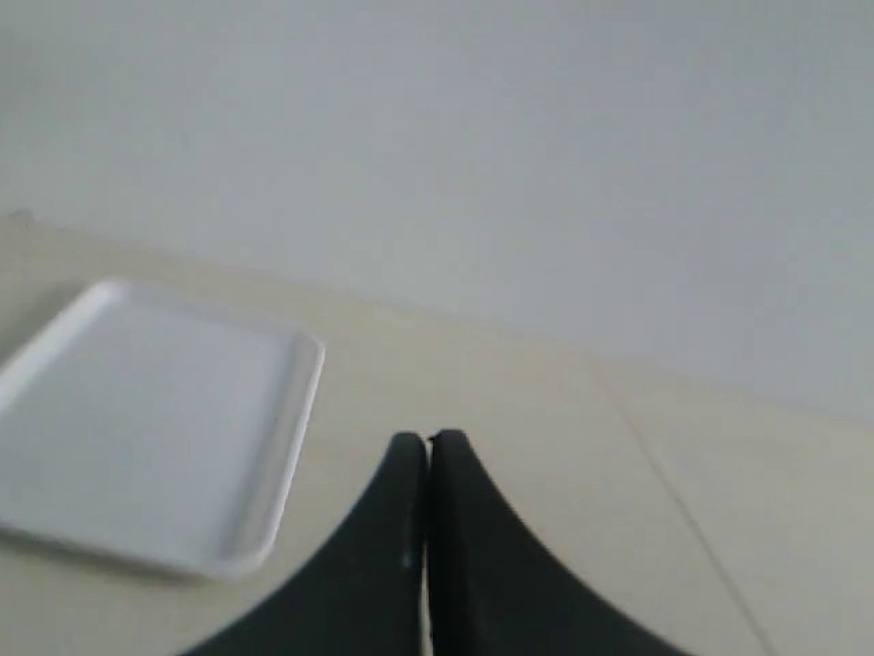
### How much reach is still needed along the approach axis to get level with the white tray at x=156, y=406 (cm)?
30.5cm

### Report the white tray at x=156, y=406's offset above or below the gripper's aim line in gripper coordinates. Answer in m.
0.156m down

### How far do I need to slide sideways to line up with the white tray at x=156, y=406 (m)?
0.184m left

